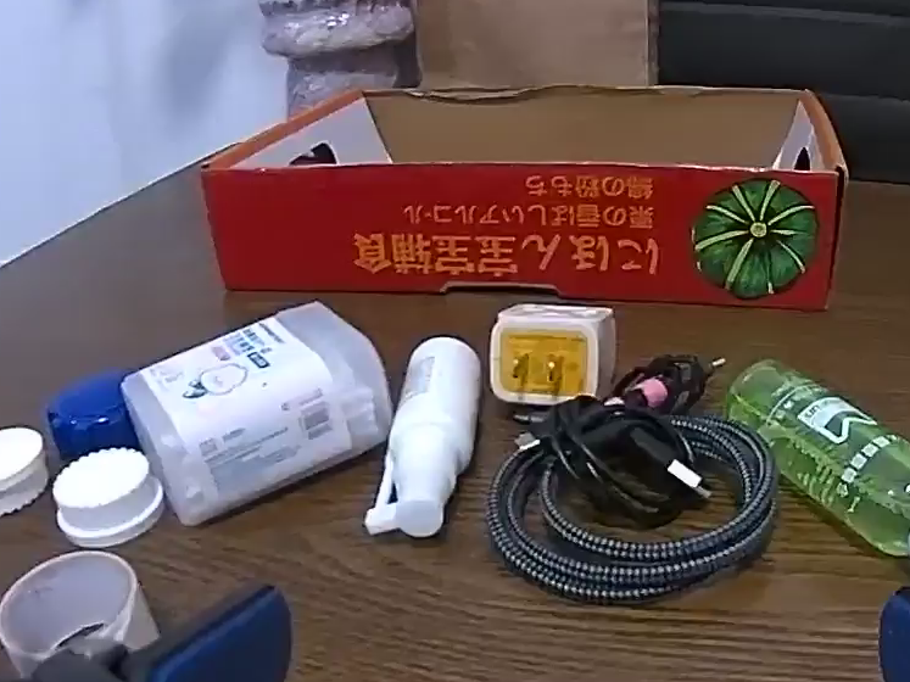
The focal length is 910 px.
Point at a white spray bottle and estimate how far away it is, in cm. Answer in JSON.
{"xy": [434, 431], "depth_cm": 29.2}
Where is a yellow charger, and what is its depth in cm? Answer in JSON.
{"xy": [548, 348], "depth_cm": 32.3}
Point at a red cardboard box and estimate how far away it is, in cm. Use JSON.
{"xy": [596, 195], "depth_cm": 41.3}
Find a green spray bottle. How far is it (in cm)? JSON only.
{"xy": [866, 475], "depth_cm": 25.8}
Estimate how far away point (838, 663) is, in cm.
22.6
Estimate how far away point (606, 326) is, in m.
0.336
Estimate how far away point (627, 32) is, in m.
0.681
